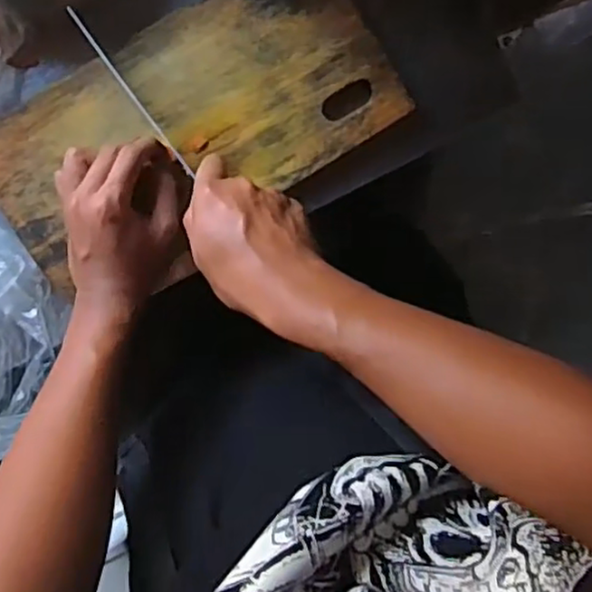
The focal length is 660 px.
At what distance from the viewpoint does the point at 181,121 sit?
0.544 m

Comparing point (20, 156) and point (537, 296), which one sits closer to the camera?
point (20, 156)

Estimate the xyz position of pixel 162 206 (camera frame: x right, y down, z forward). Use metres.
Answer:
(-0.106, -0.071, 0.509)

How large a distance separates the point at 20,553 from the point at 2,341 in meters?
0.214

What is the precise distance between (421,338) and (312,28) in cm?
29.6

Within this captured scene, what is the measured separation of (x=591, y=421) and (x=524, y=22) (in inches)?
19.31

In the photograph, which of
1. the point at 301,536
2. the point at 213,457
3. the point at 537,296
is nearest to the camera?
the point at 301,536

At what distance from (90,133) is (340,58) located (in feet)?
0.736

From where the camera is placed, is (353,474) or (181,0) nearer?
(353,474)

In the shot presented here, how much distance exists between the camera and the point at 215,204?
1.499 feet

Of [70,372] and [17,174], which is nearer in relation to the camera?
[70,372]

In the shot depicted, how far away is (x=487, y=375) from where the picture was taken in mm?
375

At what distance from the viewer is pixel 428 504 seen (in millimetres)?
409

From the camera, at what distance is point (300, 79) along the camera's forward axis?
1.807 ft

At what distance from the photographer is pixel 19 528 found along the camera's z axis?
15.34 inches

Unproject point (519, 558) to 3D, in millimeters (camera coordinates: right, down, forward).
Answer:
(97, 114, 318)

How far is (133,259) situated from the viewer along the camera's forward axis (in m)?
0.498

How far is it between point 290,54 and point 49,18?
23.4 centimetres

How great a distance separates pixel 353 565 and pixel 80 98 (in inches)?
15.87

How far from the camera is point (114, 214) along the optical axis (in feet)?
1.560

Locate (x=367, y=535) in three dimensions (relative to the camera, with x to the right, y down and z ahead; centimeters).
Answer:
(3.7, 12.8, 38.1)

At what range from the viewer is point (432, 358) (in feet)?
1.283

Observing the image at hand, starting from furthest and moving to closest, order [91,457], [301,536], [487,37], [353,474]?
[487,37]
[91,457]
[353,474]
[301,536]
